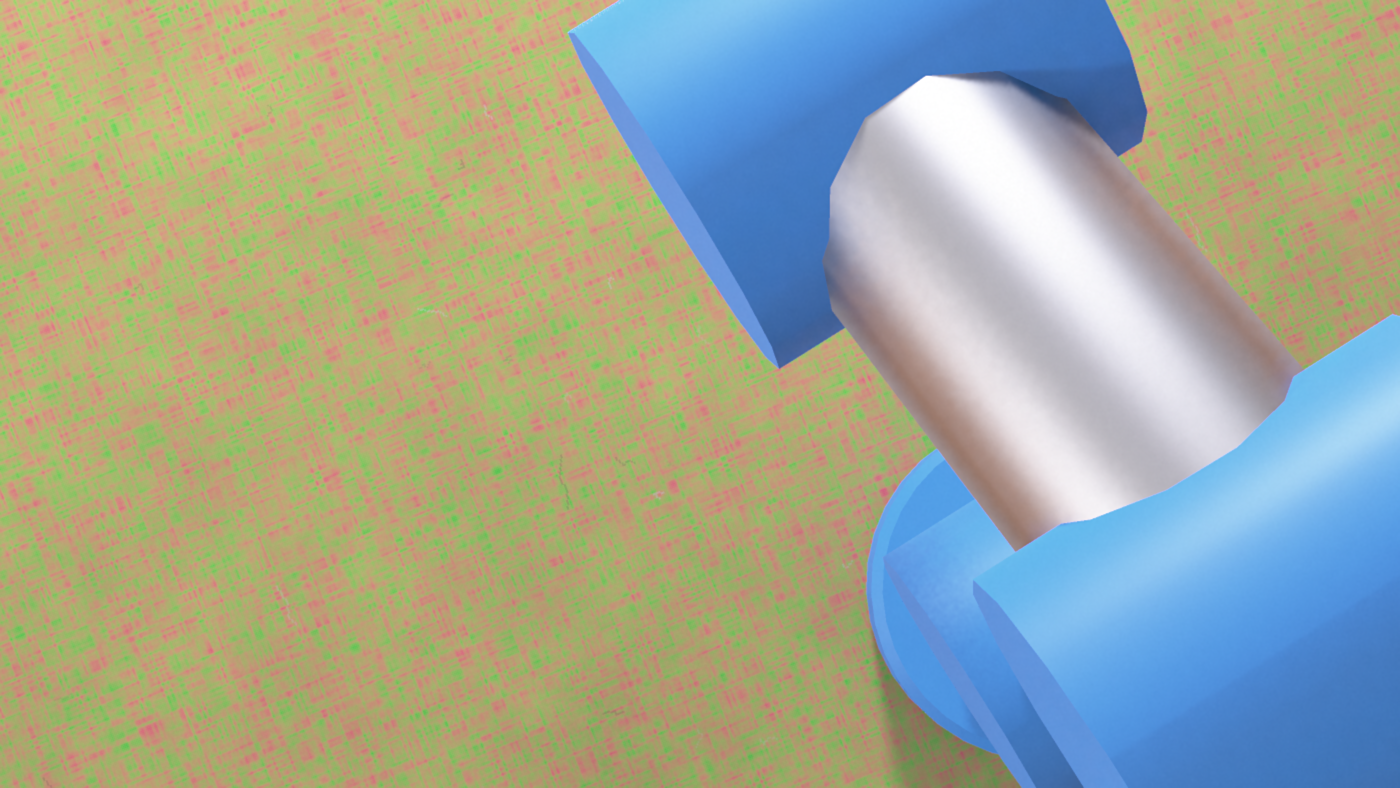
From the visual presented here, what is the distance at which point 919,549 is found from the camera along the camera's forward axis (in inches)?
30.11

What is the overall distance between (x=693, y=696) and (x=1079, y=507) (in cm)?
45.1

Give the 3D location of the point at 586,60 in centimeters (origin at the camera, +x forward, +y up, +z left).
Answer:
(61.0, 8.3, 2.8)

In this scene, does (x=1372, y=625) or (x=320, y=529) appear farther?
(x=320, y=529)

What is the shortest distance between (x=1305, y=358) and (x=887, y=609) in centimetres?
19.6

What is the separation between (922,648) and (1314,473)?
1.434ft

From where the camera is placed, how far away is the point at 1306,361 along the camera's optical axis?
962 millimetres

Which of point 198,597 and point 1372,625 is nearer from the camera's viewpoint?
point 1372,625

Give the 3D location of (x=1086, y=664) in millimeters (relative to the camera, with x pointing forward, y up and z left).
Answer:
(486, -54, -77)

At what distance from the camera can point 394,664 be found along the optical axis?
3.135 ft

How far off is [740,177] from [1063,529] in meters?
0.11

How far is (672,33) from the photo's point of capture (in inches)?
22.65

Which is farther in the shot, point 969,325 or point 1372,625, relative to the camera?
point 969,325

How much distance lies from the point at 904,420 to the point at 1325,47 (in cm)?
22.3

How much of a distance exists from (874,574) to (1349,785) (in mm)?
449

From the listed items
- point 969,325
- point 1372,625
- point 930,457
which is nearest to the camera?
point 1372,625

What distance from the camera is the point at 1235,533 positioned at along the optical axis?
0.49 metres

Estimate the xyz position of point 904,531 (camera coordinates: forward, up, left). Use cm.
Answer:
(92.3, -5.2, -7.7)

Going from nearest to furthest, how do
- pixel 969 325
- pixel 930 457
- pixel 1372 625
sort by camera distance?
pixel 1372 625, pixel 969 325, pixel 930 457

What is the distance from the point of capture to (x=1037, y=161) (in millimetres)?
554

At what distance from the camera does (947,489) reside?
92.4 centimetres

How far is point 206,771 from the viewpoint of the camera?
0.95 m

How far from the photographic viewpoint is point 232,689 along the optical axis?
0.95m
